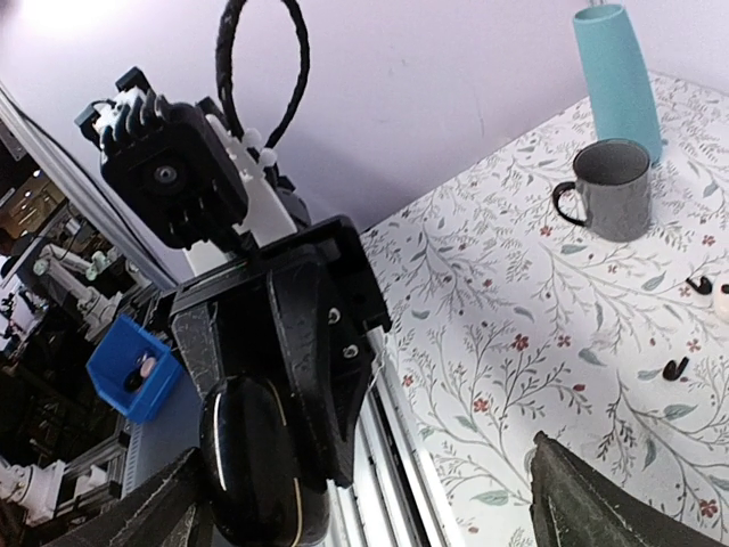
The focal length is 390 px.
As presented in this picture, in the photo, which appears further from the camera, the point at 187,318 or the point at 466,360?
the point at 466,360

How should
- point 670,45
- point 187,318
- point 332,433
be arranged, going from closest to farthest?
point 332,433, point 187,318, point 670,45

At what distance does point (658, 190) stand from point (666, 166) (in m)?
0.056

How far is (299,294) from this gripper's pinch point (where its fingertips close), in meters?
0.065

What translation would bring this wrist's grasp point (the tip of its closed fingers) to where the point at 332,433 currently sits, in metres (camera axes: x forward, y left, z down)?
(0.015, 0.011, -0.004)

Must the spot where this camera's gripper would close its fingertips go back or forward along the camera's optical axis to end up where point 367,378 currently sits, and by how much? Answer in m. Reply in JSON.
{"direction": "forward", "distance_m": 0.070}

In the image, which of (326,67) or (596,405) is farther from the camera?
(326,67)

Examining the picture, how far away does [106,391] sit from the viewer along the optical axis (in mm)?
594

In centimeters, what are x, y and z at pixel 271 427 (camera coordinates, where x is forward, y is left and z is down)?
(9.7, 2.5, 4.2)

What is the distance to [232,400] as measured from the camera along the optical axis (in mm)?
94

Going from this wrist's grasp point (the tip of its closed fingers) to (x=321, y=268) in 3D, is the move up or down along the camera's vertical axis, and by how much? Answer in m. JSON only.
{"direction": "up", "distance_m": 0.053}

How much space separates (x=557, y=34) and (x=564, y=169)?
33.3cm

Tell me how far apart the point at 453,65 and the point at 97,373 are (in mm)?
938

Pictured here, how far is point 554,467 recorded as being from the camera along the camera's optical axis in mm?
83

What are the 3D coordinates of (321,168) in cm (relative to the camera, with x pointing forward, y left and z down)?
(66.2, 7.7, -18.1)

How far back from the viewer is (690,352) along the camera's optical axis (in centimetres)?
25.8

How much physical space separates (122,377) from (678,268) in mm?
994

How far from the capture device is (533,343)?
0.364 metres

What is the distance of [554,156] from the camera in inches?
21.37

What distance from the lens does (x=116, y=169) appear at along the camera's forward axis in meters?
0.098

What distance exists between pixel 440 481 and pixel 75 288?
1.229 m

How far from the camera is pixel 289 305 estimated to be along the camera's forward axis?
0.132 meters

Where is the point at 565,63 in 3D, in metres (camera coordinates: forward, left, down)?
(0.637, -0.403, -0.420)

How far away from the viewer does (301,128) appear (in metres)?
0.615

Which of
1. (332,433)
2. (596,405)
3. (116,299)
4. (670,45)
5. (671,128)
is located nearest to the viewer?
(332,433)

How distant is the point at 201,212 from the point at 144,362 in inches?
30.14

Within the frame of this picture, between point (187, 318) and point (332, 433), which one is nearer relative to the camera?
point (332, 433)
